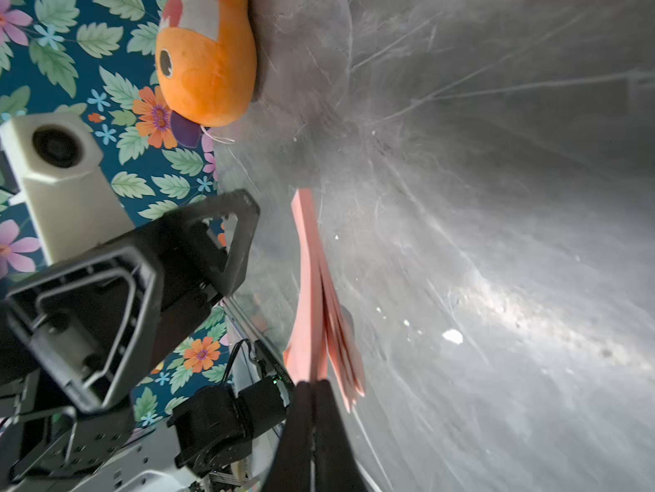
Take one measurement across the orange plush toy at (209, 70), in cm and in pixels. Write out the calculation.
Physical size: about 9.7 cm
Edges: (157, 70), (255, 70)
Apparent size = 255 - 157 = 98 px
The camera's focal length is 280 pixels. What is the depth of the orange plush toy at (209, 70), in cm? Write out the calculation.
Depth = focal length * physical size / apparent size = 280 * 9.7 / 98 = 27.7 cm
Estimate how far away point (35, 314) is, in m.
0.13
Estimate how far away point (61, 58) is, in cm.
43.9
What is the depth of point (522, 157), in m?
0.13
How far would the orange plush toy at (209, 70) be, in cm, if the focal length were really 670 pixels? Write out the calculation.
Depth = focal length * physical size / apparent size = 670 * 9.7 / 98 = 66.3 cm
